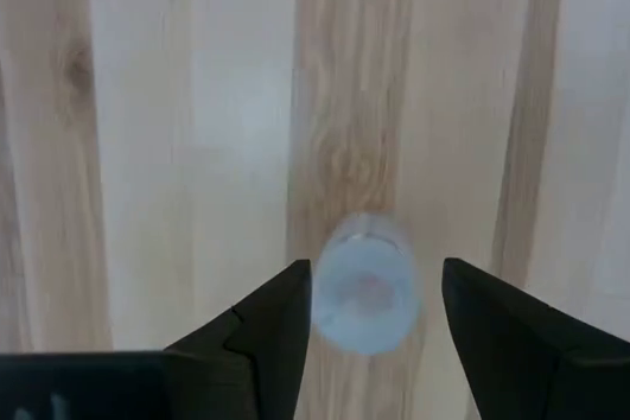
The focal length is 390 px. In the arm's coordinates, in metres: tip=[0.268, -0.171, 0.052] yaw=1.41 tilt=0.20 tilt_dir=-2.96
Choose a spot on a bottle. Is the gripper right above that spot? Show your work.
Bottle: pixel (366, 294)
Spot straight below the gripper: (376, 262)
Gap right in the image ≈ -0.003 m
Gap up in the image ≈ -0.011 m
Image right, in the arm's axes = (cos(yaw), sin(yaw)) = (cos(1.41), sin(1.41)) = (0.160, 0.987)
Image up, in the arm's axes = (-sin(yaw), cos(yaw)) = (-0.987, 0.160)
Move = gap right × image right + gap up × image up = -0.003 × (0.160, 0.987) + (-0.011) × (-0.987, 0.160) = (0.010, -0.005) m
New position = tip + move = (0.268, -0.171) + (0.010, -0.005) = (0.278, -0.176) m
Length of the move = √(0.010² + (-0.005)²) = 0.011 m
Lined up (within 0.02 m)? 0.011 < 0.02, so yes
